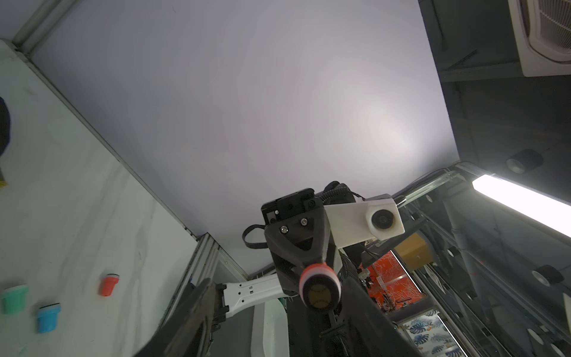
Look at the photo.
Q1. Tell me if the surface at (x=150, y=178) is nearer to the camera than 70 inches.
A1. yep

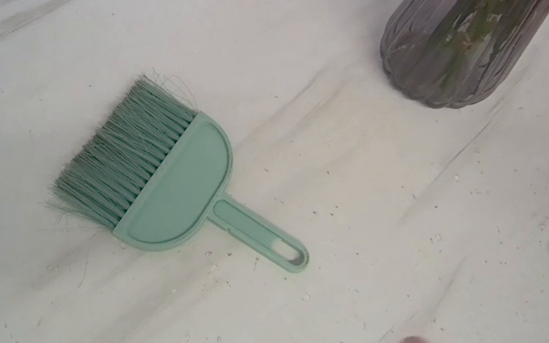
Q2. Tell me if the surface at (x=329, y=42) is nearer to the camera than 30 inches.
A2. yep

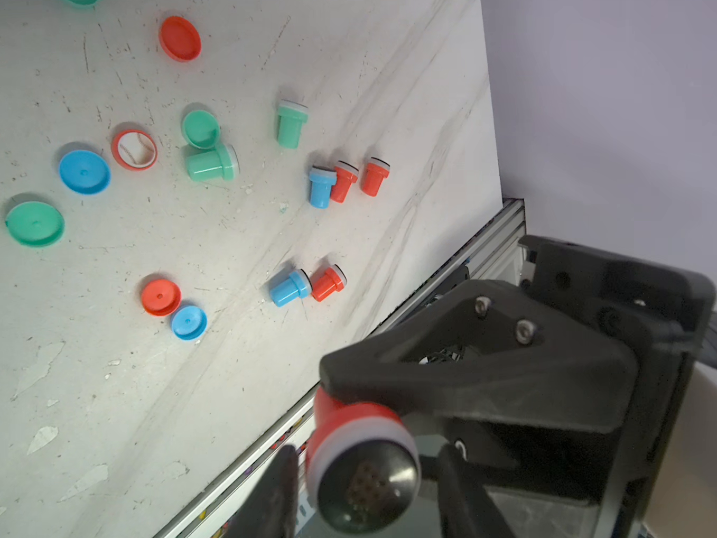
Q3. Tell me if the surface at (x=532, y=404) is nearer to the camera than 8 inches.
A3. yep

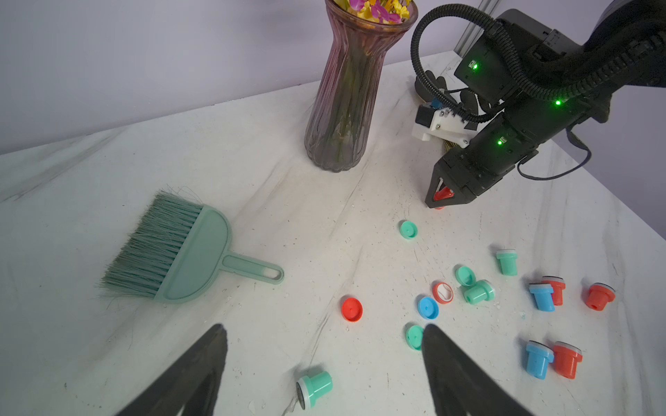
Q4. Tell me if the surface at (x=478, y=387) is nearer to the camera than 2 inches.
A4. nope

